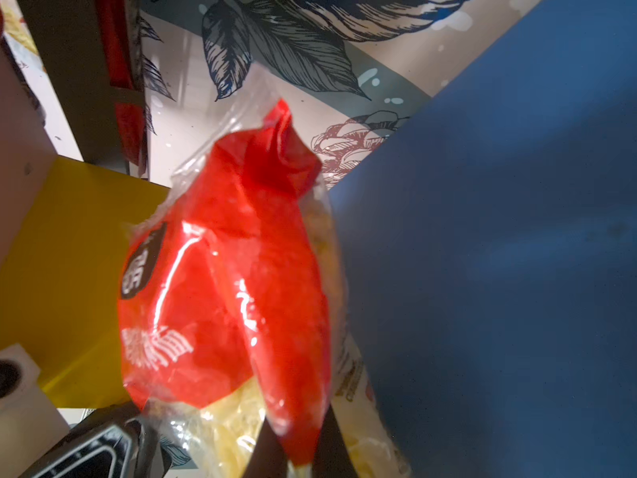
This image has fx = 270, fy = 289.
> how far away is the point at (501, 193) from the camera in this shot
A rough figure will do.
12 cm
> how far away is the point at (99, 296) from the camera in this shot
A rough figure will do.
23 cm
> how far away is the point at (452, 17) from the camera in this shot
A rough figure will do.
29 cm
> how far away is the point at (133, 160) from the camera in this shot
A rough figure will do.
26 cm
> how far away is the point at (333, 44) from the camera in this shot
A rough figure will do.
32 cm
> how far away is the point at (56, 68) from the camera in this shot
A rough figure will do.
16 cm
